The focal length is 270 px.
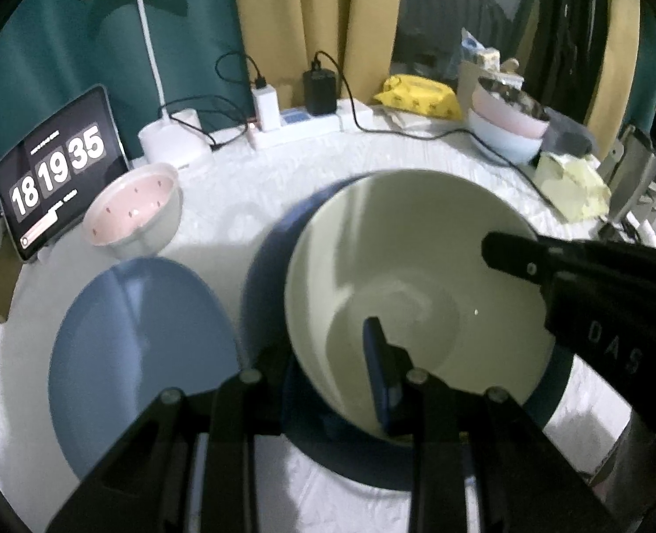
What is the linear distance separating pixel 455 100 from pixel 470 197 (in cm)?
33.9

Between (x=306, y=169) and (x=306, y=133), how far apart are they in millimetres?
85

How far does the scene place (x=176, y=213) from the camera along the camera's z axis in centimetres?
23.6

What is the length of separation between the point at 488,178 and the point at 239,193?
31.4cm

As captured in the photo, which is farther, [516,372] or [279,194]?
[279,194]

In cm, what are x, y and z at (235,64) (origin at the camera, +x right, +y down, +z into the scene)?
(-15.1, -32.3, 32.8)

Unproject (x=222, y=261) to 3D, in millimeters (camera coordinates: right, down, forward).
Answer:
(-96, -5, 233)

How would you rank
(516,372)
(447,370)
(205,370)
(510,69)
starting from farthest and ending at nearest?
1. (510,69)
2. (205,370)
3. (447,370)
4. (516,372)

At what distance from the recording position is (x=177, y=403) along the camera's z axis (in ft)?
0.205

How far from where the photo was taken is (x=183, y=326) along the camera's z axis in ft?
0.559

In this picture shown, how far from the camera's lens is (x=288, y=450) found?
14.2 centimetres

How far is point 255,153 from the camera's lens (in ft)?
1.115

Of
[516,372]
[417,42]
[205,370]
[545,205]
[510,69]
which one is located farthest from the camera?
[417,42]

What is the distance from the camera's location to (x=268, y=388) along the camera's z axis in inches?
3.04

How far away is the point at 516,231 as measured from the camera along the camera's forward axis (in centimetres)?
10.9

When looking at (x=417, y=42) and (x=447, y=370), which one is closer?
(x=447, y=370)

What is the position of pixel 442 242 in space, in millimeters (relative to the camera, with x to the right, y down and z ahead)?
(66, -14, 144)

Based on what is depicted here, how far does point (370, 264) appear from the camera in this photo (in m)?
0.153

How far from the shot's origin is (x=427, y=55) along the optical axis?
21.91 inches

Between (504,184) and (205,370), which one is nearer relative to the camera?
(205,370)

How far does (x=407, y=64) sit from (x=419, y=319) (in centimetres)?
74.6

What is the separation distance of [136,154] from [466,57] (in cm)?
59.7

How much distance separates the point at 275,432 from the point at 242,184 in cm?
28.7
